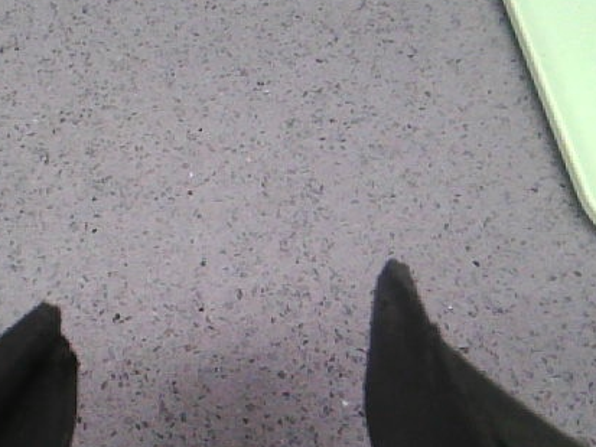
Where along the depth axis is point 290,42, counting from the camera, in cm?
34.1cm
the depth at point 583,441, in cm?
27.7cm
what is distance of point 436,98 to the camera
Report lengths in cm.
33.7cm
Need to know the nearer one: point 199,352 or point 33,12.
Point 199,352
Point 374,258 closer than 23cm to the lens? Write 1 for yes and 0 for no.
0
